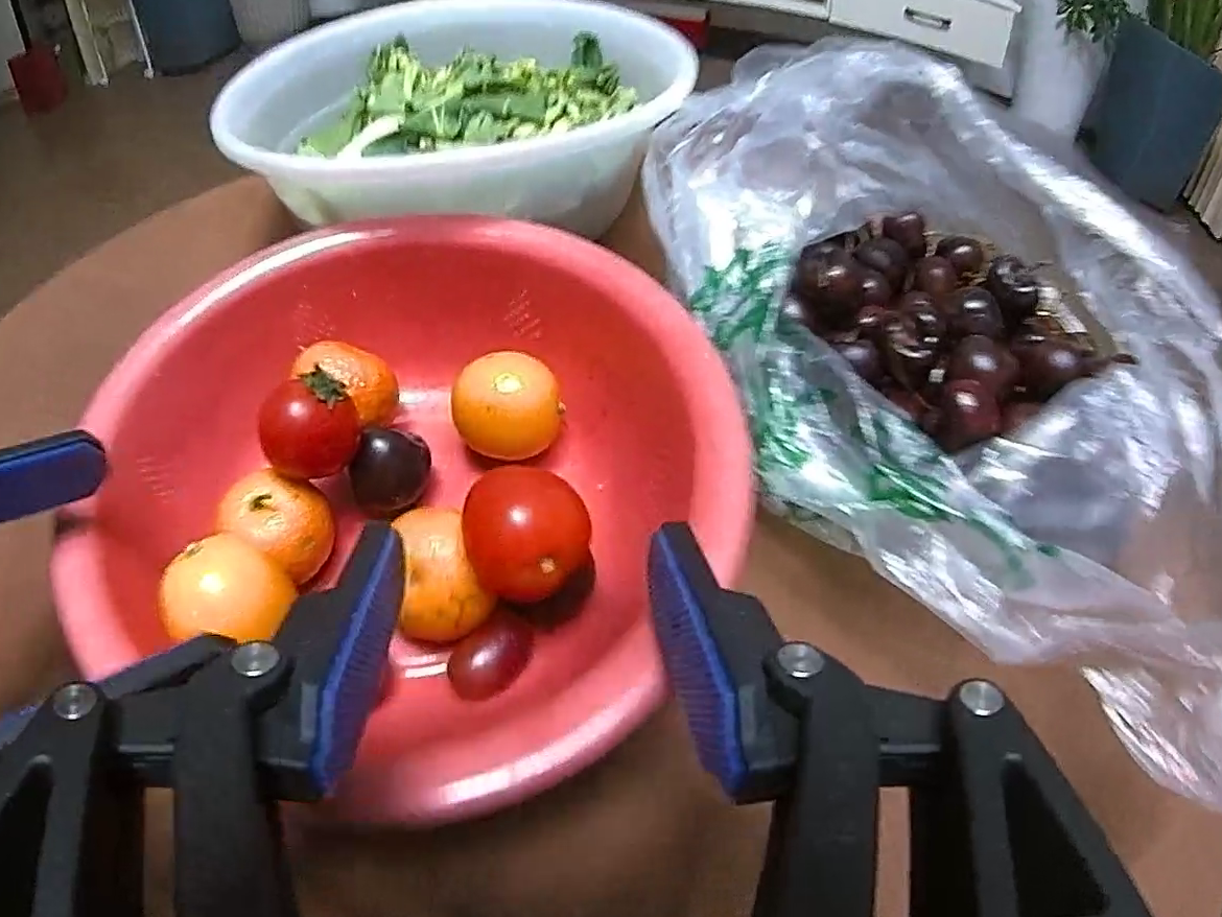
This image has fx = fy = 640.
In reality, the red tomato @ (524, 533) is 32 millimetres wide.
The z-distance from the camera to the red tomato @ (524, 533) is 147 millimetres.
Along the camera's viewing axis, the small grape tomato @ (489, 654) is 161 millimetres out.
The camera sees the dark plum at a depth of 195 millimetres.
